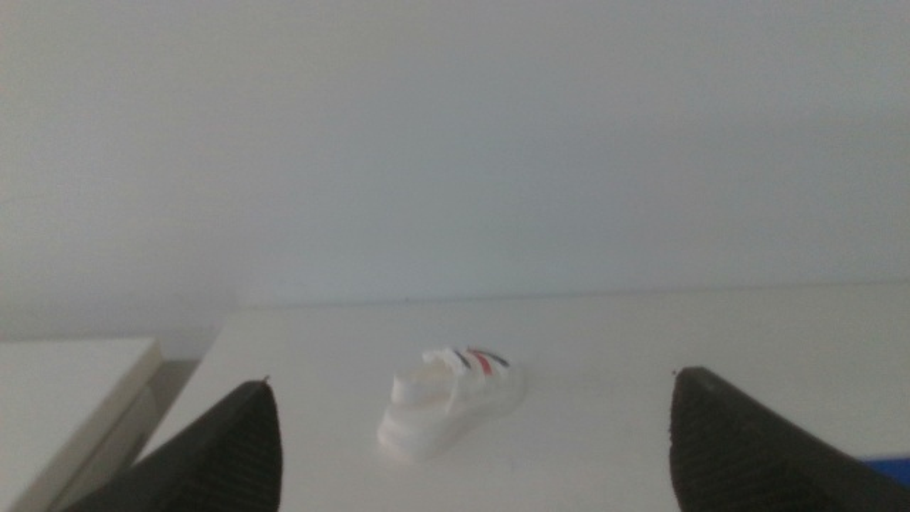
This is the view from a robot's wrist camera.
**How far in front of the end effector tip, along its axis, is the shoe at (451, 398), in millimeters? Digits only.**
318

